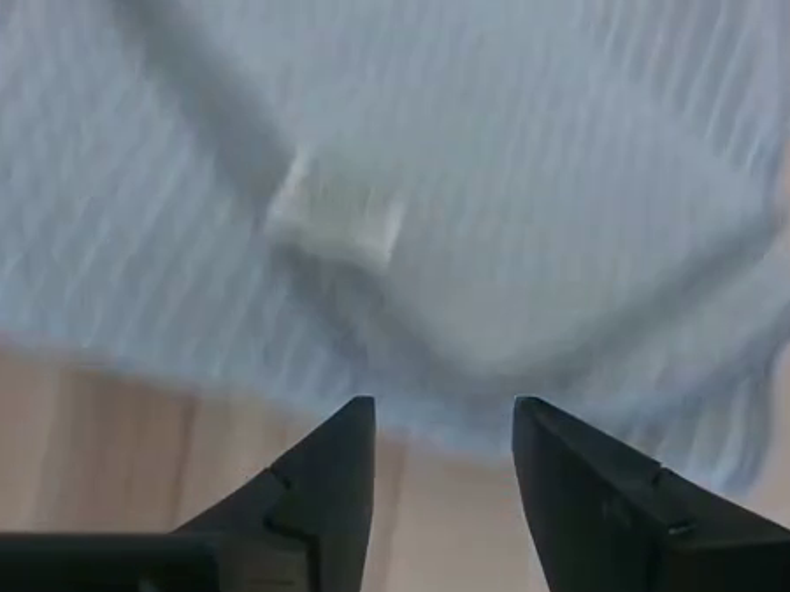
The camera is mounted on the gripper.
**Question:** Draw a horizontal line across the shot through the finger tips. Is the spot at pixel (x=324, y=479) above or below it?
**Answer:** below

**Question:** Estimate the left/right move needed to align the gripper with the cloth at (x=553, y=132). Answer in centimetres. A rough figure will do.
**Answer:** 3 cm right

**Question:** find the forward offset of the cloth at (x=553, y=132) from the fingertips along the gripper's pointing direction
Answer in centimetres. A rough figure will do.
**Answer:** 7 cm

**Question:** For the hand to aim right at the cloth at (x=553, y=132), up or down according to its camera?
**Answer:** up

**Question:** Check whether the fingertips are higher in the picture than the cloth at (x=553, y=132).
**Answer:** no

